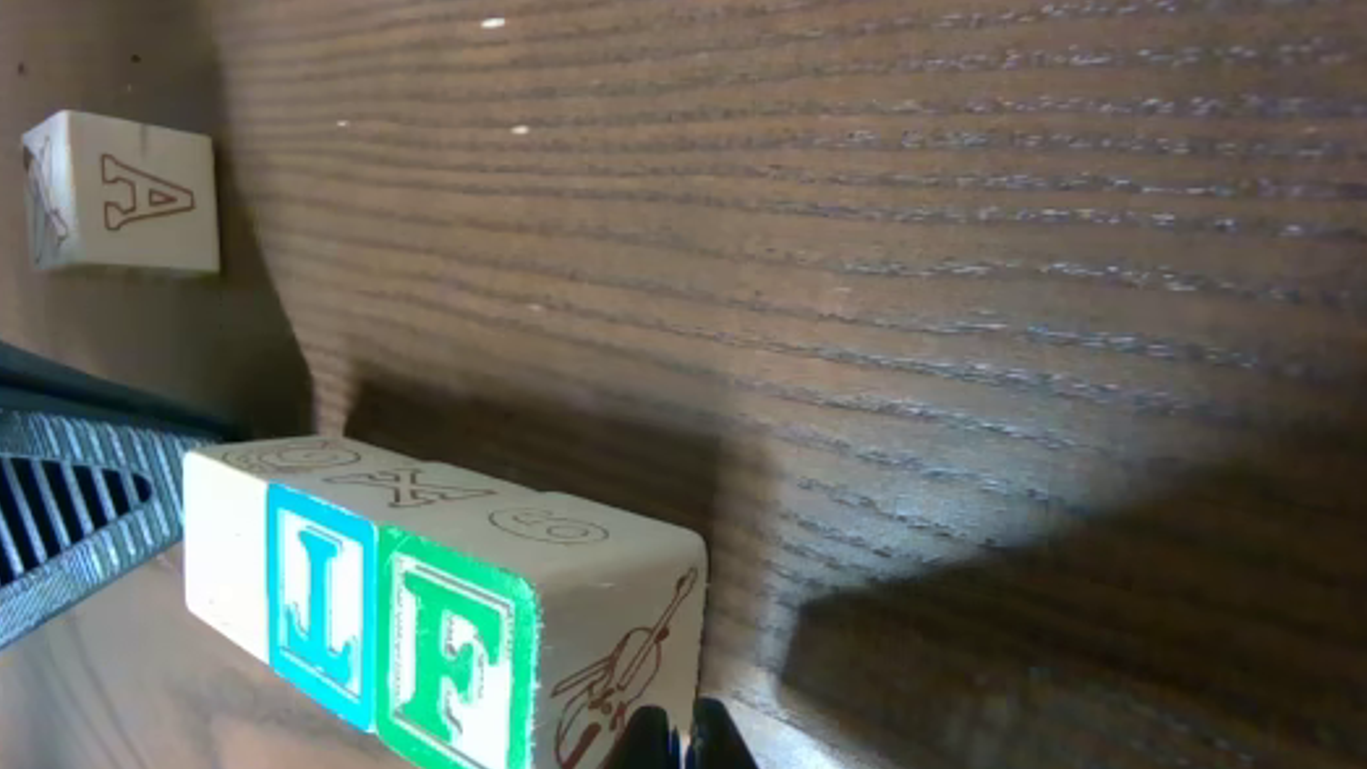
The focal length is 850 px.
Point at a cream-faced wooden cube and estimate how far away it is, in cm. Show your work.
Position in the image: (124, 205)
Edges: (121, 121), (121, 268)
Size in pixels = 268 − 121 = 147 px
Actual size ≈ 3.0 cm
Distance = focal length × actual size / size in pixels = 850 × 3.0 / 147 = 17.3 cm
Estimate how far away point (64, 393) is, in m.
0.164
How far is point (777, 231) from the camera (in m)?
0.100
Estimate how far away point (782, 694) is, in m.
0.105
